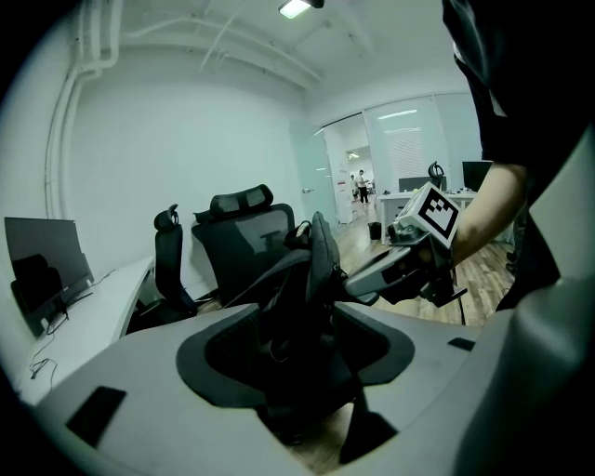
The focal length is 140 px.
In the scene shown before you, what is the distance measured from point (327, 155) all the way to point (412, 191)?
6.424 ft

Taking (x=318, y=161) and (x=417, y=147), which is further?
(x=318, y=161)

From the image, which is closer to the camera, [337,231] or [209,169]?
[209,169]

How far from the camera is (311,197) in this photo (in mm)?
2764

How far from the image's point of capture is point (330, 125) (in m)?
2.807

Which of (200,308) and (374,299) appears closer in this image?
(374,299)

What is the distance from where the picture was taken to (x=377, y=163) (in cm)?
226.0

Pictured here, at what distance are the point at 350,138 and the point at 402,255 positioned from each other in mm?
3692

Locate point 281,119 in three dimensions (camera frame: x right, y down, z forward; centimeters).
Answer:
(-29.9, -211.9, 212.5)

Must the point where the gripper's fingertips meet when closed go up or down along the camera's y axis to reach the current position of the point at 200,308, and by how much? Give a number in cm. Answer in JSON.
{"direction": "down", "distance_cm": 77.4}

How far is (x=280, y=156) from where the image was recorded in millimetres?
2180

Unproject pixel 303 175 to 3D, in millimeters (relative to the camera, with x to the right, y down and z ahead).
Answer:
(112, -1161, 2570)

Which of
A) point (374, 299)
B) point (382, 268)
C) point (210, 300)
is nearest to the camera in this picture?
point (382, 268)

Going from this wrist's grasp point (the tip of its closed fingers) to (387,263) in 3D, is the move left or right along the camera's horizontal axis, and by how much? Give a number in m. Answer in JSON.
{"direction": "right", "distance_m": 0.104}

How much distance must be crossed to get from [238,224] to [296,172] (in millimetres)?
2043

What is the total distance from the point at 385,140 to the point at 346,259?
226.6 cm

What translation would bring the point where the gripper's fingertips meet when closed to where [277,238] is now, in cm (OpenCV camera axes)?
(-12.1, -3.8, 67.0)

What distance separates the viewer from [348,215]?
3.763 meters

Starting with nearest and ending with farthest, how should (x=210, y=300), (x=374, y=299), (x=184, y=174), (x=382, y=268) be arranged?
1. (x=382, y=268)
2. (x=374, y=299)
3. (x=184, y=174)
4. (x=210, y=300)

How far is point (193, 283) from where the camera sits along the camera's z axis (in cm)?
135.4

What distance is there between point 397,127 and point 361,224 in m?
2.331

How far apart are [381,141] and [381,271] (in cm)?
298.2

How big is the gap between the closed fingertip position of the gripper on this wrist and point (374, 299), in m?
0.360

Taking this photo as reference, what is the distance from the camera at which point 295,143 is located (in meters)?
2.381

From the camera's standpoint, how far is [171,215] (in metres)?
0.844

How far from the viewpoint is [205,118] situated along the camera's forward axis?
4.194 feet

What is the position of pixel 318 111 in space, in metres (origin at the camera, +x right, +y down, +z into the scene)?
(0.465, -2.808, 2.536)
